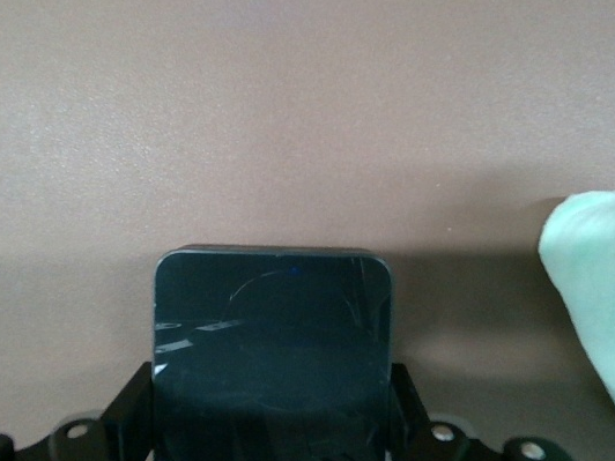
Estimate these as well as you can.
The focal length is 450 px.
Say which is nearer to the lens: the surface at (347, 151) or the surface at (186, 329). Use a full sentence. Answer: In this photo, of the surface at (347, 151) and the surface at (186, 329), the one closer to the camera is the surface at (186, 329).
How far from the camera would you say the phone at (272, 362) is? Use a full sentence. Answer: The phone at (272, 362) appears at a camera distance of 13.6 cm.
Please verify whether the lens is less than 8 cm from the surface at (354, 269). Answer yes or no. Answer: no
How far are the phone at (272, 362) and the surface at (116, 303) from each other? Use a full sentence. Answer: As the crow flies, the phone at (272, 362) to the surface at (116, 303) is 6.6 cm.
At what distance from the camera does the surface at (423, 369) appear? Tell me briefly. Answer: The depth of the surface at (423, 369) is 16.4 cm.
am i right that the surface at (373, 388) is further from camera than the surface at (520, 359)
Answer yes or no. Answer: no
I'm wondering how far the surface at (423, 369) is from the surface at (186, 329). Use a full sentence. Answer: The 3D distance between the surface at (186, 329) and the surface at (423, 369) comes to 8.6 cm.
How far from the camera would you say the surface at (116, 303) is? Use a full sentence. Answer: In camera coordinates, the surface at (116, 303) has a depth of 16.2 cm.
